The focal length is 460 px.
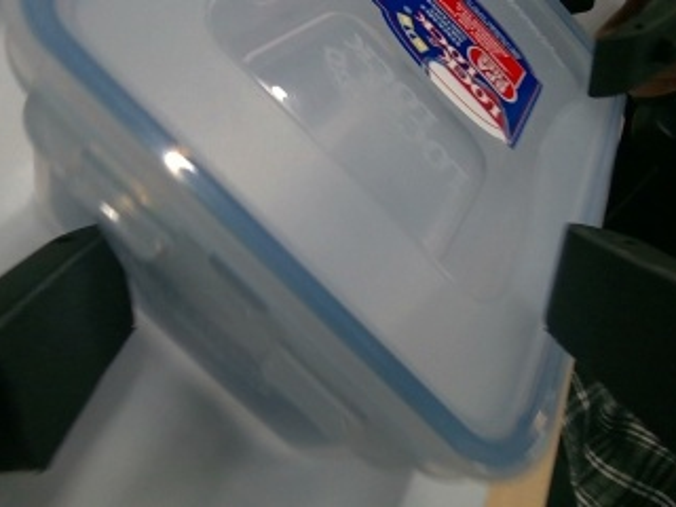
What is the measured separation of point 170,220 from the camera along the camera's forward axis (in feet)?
0.23

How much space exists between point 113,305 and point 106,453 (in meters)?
0.05

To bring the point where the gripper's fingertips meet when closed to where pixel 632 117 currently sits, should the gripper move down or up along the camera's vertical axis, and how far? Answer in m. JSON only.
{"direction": "up", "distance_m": 0.110}

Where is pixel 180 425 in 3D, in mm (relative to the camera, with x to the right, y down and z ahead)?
(-41, 45, 117)

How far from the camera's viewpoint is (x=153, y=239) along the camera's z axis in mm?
74

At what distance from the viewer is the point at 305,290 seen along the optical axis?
69 millimetres

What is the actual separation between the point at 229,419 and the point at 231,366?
2.0 centimetres

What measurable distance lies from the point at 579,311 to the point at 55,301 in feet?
0.29

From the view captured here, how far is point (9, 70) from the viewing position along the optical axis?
0.13 meters

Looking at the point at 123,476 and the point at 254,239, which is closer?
the point at 254,239

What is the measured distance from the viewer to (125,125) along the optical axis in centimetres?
6.2

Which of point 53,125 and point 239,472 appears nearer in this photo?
point 53,125

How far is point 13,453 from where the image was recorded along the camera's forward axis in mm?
60

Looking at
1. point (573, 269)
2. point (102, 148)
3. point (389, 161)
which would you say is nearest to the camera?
point (102, 148)

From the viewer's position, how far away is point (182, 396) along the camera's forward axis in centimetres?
12.0

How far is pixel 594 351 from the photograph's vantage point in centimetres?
8.4

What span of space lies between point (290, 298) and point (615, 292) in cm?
5.5

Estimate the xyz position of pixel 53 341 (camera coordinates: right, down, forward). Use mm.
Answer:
(-43, 13, 66)

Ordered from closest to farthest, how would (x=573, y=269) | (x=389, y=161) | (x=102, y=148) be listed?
(x=102, y=148), (x=573, y=269), (x=389, y=161)

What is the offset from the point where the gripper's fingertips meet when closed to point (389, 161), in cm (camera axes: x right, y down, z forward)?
(0.9, -2.8, -0.2)

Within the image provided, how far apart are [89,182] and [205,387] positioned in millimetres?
71

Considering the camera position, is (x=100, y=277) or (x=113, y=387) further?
(x=113, y=387)

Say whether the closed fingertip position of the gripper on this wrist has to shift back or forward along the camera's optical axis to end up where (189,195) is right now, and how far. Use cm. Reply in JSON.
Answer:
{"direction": "back", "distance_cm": 4.9}

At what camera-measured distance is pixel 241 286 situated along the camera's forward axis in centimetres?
7.0

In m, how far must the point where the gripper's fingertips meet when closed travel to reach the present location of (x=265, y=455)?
0.06

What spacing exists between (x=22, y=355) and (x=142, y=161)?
0.103ft

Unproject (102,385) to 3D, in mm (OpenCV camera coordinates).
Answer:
(-59, 33, 110)
